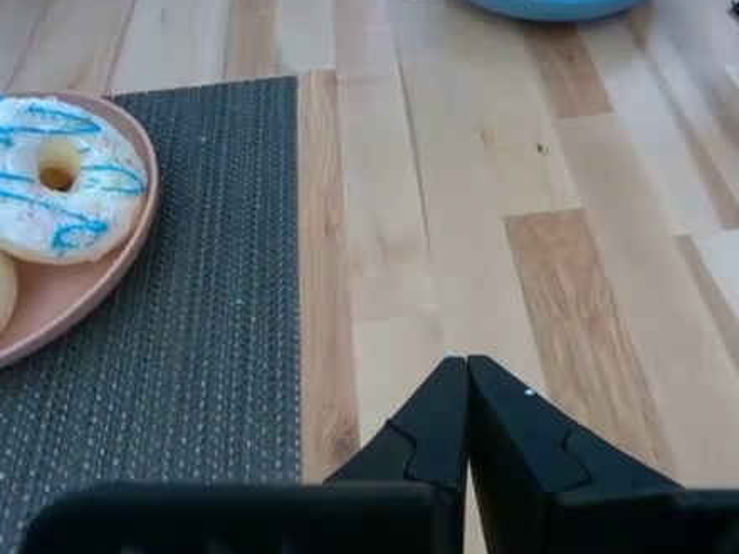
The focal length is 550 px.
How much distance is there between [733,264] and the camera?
0.268m

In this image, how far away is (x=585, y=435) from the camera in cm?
6.8

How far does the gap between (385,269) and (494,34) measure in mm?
218

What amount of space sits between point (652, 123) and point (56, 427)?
36.8 centimetres

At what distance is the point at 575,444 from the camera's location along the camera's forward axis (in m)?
0.066

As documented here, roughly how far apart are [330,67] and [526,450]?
36.5cm

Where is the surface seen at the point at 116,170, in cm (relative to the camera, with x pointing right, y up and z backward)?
(-12.9, 5.5, -29.2)

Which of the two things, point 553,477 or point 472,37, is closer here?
point 553,477

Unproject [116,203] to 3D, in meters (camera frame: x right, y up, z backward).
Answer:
(-0.126, 0.037, -0.287)

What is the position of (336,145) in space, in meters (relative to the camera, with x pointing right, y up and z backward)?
(-0.020, 0.082, -0.343)

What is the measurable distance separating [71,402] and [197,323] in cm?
6.5

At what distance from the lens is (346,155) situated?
33.8cm

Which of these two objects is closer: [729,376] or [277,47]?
[729,376]

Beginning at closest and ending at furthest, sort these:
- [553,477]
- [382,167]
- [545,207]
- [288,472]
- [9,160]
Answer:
[553,477]
[288,472]
[9,160]
[545,207]
[382,167]

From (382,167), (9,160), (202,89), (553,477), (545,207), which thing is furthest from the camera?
(202,89)

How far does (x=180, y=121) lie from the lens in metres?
0.369

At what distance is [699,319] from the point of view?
25.3 cm

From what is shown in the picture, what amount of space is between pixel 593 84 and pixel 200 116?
261 millimetres

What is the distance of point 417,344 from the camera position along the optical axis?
0.263m

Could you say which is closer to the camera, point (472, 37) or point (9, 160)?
point (9, 160)

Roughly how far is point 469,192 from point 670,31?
0.717ft

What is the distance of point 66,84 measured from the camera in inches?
15.75

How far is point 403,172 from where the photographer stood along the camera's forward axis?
1.068 ft
